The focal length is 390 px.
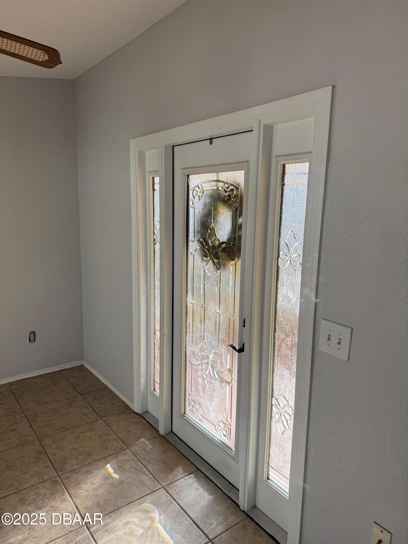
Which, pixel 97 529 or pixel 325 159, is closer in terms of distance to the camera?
pixel 325 159

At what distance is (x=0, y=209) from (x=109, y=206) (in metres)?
0.97

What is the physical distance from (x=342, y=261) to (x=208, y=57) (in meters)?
1.26

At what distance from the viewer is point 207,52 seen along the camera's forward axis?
1.99 m

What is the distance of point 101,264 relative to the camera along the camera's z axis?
341 cm

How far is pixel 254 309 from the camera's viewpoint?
6.34 ft

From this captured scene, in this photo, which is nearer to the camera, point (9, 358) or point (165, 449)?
point (165, 449)

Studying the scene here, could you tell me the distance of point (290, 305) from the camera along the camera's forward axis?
6.00 ft

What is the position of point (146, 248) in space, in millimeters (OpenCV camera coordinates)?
(-415, -170, 2838)

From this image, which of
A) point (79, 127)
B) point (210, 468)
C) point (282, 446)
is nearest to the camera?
point (282, 446)

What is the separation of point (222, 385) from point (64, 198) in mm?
2315

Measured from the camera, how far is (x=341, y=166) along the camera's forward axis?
1452mm

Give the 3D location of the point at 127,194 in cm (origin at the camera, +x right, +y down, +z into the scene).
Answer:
(-56, -56, 288)

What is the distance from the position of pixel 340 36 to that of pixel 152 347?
2252mm

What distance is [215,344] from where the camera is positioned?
2309mm

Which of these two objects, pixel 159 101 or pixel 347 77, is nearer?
pixel 347 77

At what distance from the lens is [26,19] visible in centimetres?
217

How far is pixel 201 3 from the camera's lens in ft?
6.50

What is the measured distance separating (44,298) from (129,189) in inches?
58.3

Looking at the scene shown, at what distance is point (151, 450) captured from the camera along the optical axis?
8.52 ft

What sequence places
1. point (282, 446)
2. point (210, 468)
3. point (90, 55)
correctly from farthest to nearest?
1. point (90, 55)
2. point (210, 468)
3. point (282, 446)

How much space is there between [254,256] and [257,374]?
0.61 meters

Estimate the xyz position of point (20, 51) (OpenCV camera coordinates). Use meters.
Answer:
(-0.84, -1.01, 1.80)
